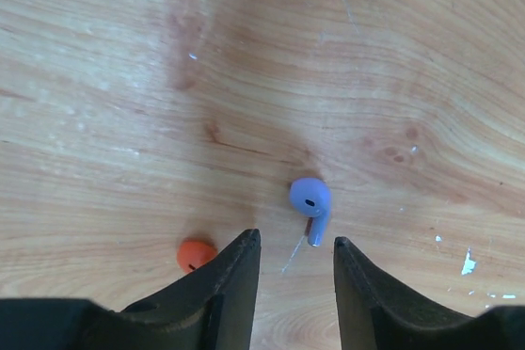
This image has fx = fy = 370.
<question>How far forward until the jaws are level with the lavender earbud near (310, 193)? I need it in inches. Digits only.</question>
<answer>0.6</answer>
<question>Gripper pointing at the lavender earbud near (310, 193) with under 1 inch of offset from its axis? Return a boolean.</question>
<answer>True</answer>
